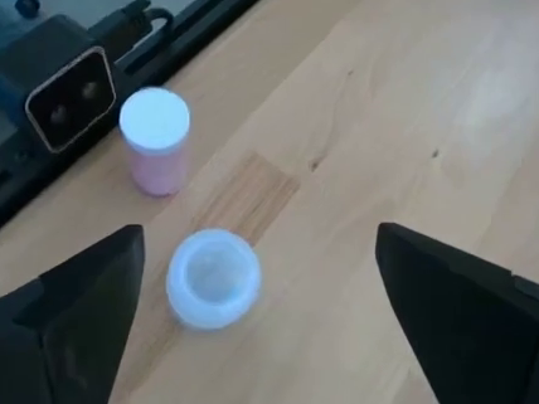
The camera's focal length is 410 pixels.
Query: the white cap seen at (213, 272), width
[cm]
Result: 3.2 cm
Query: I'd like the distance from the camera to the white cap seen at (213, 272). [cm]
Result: 13.9 cm
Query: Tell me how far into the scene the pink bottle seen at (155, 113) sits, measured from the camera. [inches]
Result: 6.2 in
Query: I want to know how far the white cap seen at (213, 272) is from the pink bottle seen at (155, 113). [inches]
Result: 2.5 in
